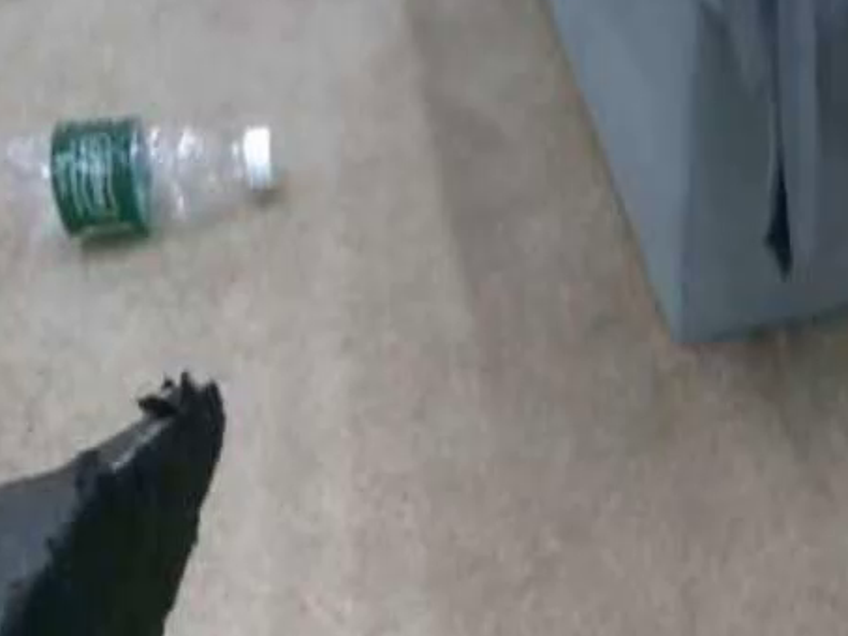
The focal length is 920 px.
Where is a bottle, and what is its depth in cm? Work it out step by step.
Location: (105, 176)
Endpoints: (22, 181), (276, 170)
Size in pixels = sqrt((276 - 22)^2 + (181 - 170)^2) = 254 px
Actual size ≈ 17.2 cm
Depth = focal length * actual size / size in pixels = 920 * 17.2 / 254 = 62.3 cm
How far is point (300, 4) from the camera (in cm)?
84.8
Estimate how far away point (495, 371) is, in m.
0.566
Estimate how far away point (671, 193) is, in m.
0.515
